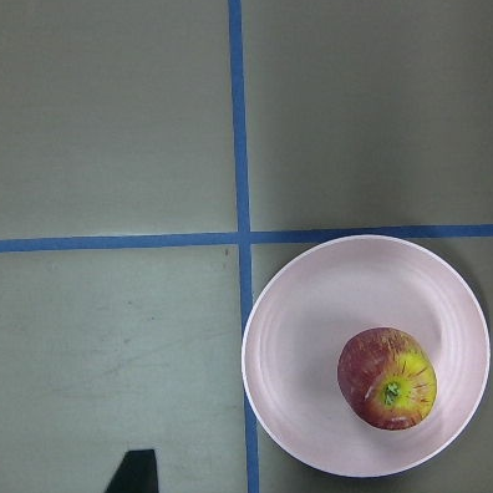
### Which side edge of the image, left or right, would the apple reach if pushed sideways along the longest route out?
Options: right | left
left

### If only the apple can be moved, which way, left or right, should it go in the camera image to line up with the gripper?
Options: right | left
left

